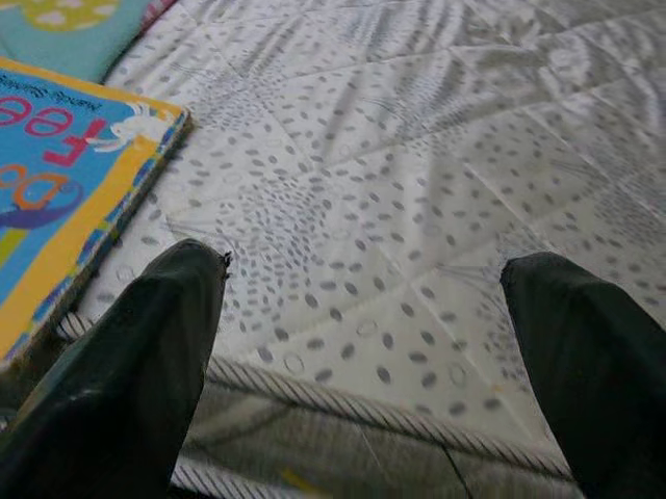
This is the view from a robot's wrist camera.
Tell me which of the surface at (85,29) and the book at (62,177) sits nearer to the lens.
the book at (62,177)
How far off is the surface at (508,272) from whoever took this picture? Roughly is fine. Say it as you would aloud.
ten centimetres
If I'm looking through this camera, how far away is the surface at (585,346)? Roughly is fine. Say it as you would aloud.
seven centimetres
